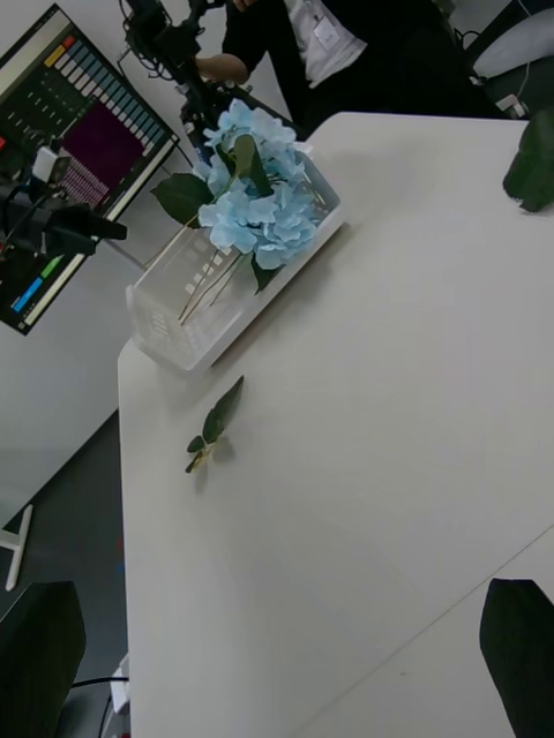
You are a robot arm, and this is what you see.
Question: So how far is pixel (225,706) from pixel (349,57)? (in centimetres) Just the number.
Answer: 146.2

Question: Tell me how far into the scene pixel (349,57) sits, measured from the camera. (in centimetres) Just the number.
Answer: 124.1

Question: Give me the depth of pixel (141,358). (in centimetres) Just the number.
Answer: 95.5

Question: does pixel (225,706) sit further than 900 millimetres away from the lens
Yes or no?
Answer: no

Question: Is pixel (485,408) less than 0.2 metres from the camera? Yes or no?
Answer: no

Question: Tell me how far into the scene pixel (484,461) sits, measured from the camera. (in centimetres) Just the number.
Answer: 33.6

